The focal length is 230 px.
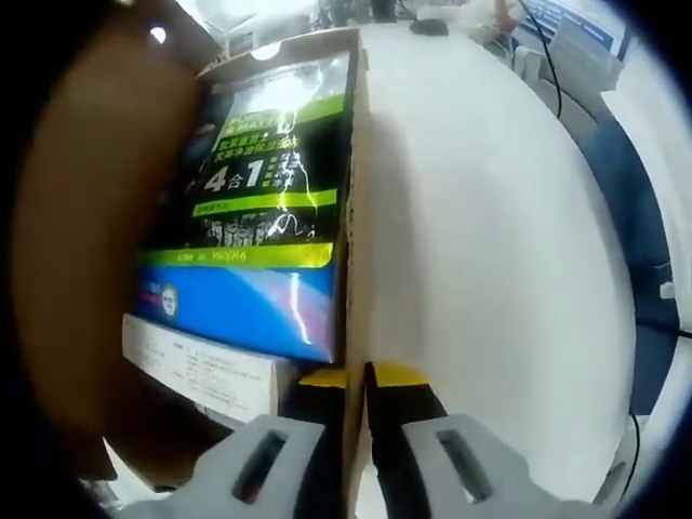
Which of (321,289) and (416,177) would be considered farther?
(416,177)

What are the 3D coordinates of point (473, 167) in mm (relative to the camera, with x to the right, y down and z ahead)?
(92, -75, 153)

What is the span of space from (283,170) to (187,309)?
77 millimetres

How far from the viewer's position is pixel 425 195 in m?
0.148

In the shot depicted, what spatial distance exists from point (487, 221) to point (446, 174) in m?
0.046

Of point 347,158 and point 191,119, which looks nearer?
point 347,158

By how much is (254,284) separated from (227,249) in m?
0.021

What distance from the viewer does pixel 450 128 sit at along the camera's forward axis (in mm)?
168

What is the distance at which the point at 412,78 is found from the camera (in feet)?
0.657

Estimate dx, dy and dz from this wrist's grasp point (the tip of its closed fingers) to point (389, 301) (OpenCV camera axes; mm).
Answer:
(22, -28, 6)

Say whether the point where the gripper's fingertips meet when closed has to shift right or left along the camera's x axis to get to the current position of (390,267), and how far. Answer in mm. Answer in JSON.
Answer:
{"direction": "right", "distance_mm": 23}

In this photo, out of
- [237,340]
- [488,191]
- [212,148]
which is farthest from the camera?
[488,191]

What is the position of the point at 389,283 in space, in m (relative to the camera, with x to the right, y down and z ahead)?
(0.019, 0.013, 0.133)

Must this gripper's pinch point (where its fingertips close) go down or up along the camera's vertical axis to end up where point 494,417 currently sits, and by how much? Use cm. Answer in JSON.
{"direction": "down", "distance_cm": 4.7}

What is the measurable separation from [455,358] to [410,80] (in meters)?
0.279

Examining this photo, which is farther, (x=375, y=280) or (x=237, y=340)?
(x=375, y=280)

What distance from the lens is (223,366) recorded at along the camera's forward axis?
0.066 m

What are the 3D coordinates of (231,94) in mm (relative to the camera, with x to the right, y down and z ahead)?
(-97, -130, 122)

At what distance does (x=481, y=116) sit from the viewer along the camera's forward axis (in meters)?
0.172

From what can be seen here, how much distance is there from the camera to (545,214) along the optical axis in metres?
0.134

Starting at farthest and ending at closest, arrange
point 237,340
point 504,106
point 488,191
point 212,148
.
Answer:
1. point 504,106
2. point 488,191
3. point 212,148
4. point 237,340

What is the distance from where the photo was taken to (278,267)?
0.081m

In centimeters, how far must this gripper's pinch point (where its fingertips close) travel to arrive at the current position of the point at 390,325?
2.6

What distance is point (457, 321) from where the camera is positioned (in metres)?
0.122

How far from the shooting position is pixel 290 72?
0.118 m

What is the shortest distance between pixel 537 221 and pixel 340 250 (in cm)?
15.7

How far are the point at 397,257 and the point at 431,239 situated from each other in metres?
0.026
